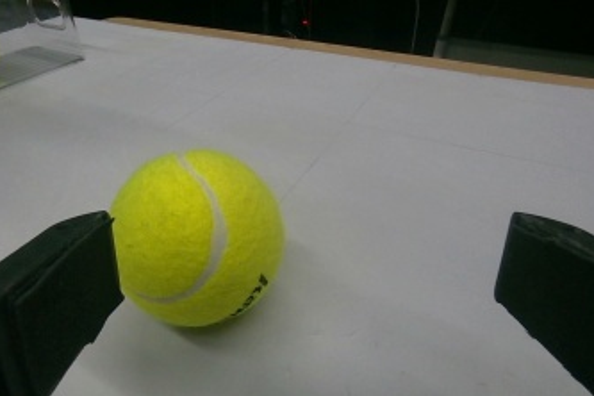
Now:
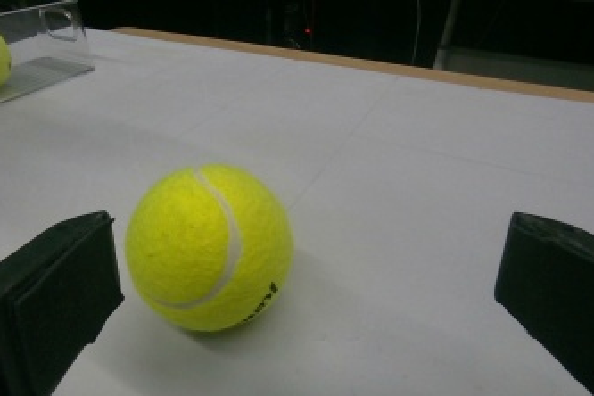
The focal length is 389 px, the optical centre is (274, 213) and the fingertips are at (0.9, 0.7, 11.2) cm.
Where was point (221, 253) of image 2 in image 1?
[205, 243]
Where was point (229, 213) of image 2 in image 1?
[213, 200]
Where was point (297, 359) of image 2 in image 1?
[289, 355]
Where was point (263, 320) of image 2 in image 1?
[252, 314]
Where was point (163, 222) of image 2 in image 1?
[143, 210]
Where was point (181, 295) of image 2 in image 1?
[162, 288]
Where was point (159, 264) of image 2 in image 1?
[139, 256]
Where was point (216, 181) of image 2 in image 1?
[201, 166]
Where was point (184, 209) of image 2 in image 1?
[166, 196]
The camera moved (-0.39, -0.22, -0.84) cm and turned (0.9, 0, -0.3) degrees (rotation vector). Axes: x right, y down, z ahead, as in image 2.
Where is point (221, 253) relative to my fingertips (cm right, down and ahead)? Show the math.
Same point in image 1: (205, 243)
Lens distortion: small
Corrected for the turn = (205, 243) rotated by (-0.9, 0, 0.3) degrees = (205, 249)
Parallax in x = 205 - 221 = -16 px
Pixels from centre = 205 - 274 = -69 px
Depth = (focal length × move right - pixels from centre × move ahead) / parallax = (389 × (-0.39) - (-69) × (-0.84)) / (-16) = (-151.71 - 57.96) / (-16) = -209.67 / (-16) = 13.1 cm
Right of the camera = (x - centre x) × depth / focal length = (221 - 274) × 13.1 / 389 = -1.8 cm
Down from the camera = (y - centre y) × depth / focal length = (253 - 213) × 13.1 / 389 = 1.3 cm
Offset = (right, down, depth) - fingertips = (-1.8, 1.3, 13.1) - (0.9, 0.7, 11.2) = (-2.7, 0.6, 1.9) cm
Is that point where the fingertips would close? no
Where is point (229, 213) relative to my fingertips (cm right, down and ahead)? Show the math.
Same point in image 1: (213, 200)
Lens distortion: small
Corrected for the turn = (213, 200) rotated by (-0.9, 0, 0.3) degrees = (213, 206)
Parallax in x = 213 - 229 = -16 px
Pixels from centre = 213 - 274 = -61 px
Depth = (focal length × move right - pixels from centre × move ahead) / parallax = (389 × (-0.39) - (-61) × (-0.84)) / (-16) = (-151.71 - 51.24) / (-16) = -202.95 / (-16) = 12.7 cm
Right of the camera = (x - centre x) × depth / focal length = (229 - 274) × 12.7 / 389 = -1.5 cm
Down from the camera = (y - centre y) × depth / focal length = (213 - 213) × 12.7 / 389 = 0.0 cm
Offset = (right, down, depth) - fingertips = (-1.5, 0.0, 12.7) - (0.9, 0.7, 11.2) = (-2.4, -0.7, 1.5) cm
Is that point where the fingertips would close? no
